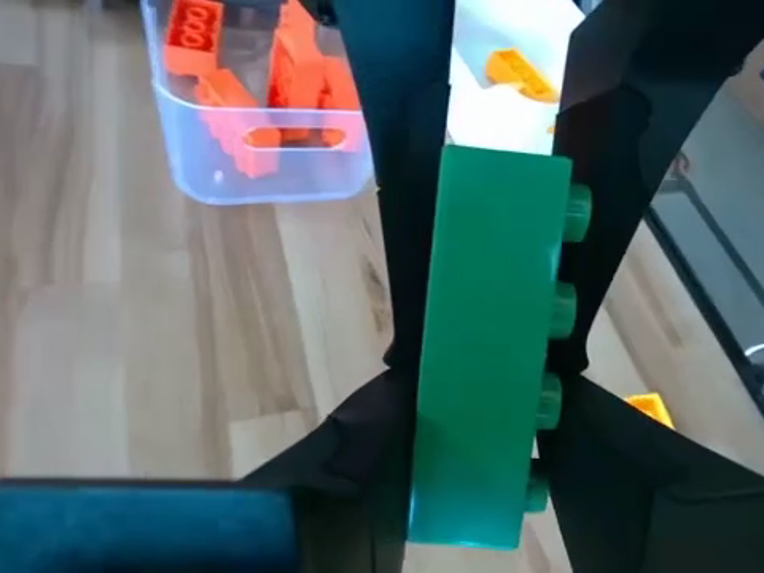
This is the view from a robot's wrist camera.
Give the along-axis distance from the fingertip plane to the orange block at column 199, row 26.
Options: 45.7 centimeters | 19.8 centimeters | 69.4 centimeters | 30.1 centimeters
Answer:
30.1 centimeters
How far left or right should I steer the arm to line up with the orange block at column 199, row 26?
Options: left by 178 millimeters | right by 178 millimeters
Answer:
left by 178 millimeters
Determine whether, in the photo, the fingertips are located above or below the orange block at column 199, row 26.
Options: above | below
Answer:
below
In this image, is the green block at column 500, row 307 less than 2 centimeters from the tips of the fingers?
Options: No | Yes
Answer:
No
